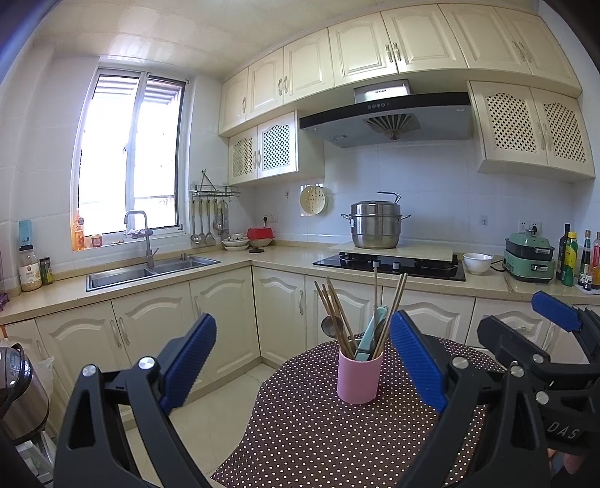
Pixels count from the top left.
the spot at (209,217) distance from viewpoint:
170.6 cm
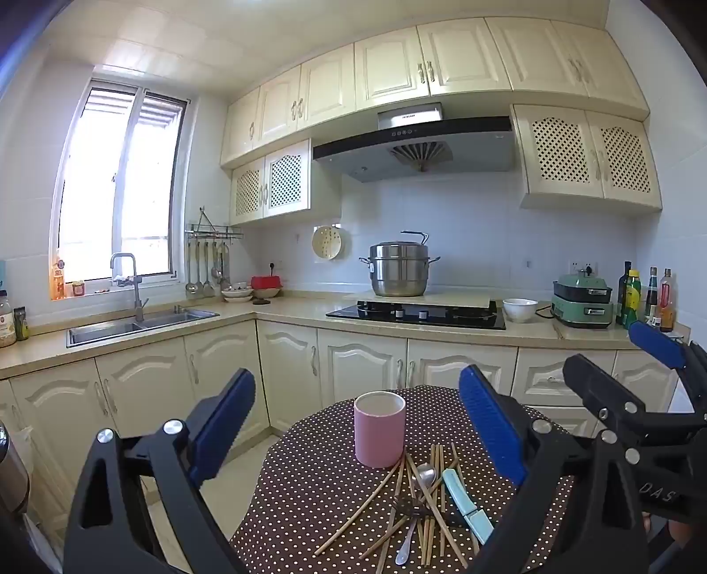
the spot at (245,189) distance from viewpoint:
165.4 cm
